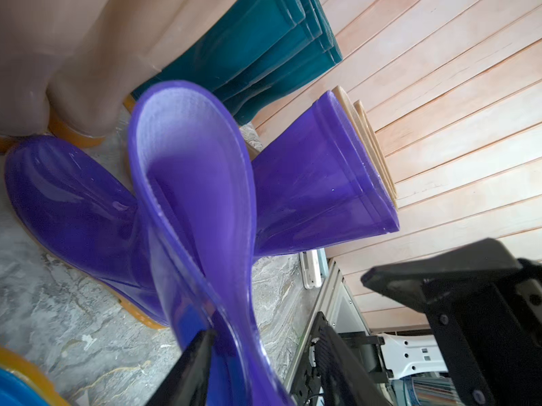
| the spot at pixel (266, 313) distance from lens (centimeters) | 42.4 |
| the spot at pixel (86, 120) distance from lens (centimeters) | 22.7 |
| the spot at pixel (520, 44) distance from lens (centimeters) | 45.4 |
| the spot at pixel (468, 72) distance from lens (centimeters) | 49.4 |
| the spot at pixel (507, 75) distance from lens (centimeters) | 47.3 |
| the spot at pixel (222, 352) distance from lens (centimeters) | 9.0 |
